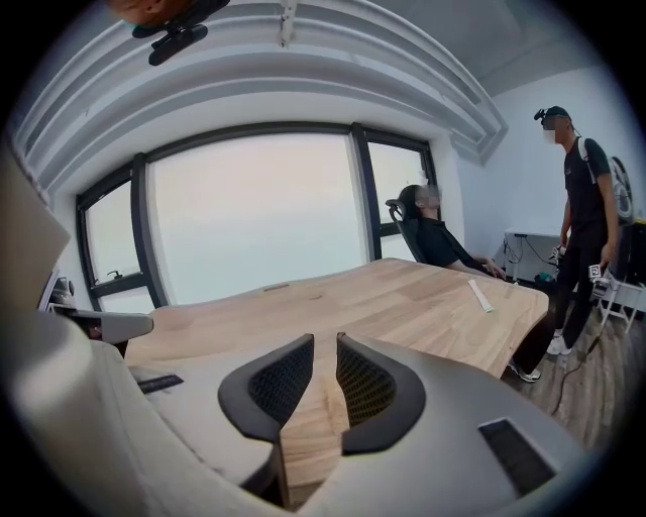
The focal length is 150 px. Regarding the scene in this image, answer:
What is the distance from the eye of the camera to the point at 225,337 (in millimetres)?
331

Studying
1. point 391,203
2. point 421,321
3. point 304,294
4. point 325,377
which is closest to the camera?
point 325,377

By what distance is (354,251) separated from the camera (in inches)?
46.66

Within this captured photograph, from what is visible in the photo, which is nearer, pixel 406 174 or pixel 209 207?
pixel 209 207

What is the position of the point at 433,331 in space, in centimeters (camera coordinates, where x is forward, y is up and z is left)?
(25.1, -15.1, -22.2)

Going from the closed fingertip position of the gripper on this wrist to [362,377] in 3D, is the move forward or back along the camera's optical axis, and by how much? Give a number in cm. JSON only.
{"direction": "back", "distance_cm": 3.6}

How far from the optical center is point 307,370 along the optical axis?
0.09 metres

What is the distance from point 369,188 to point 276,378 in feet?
3.93

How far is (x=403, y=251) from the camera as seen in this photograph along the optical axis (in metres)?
1.28

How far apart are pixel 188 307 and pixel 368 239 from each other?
1189 mm

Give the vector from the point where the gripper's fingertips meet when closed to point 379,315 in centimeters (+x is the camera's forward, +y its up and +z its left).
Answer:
(24.7, -9.2, -14.5)

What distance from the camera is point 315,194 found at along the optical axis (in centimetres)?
103.1

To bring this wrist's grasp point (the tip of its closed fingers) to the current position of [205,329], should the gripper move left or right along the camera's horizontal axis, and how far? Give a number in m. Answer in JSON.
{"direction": "left", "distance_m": 0.350}

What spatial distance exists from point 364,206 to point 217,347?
115.3 cm

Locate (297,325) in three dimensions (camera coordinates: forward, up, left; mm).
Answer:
(365, -174, 67)

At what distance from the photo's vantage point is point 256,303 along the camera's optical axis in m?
0.53

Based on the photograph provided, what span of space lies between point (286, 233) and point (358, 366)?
994mm

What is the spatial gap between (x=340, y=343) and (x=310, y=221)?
100.5cm

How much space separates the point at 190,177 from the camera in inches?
29.42

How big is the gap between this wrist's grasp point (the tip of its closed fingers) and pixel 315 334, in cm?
25.0

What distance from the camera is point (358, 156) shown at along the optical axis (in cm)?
100.5

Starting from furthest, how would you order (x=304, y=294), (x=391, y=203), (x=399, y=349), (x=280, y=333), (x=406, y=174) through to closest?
(x=406, y=174)
(x=391, y=203)
(x=304, y=294)
(x=280, y=333)
(x=399, y=349)

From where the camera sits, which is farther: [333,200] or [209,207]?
[333,200]

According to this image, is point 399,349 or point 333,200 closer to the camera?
point 399,349

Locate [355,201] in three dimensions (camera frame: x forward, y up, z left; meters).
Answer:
(1.126, 0.433, -0.248)

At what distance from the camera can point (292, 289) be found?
62.6cm

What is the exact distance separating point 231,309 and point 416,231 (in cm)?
100.8
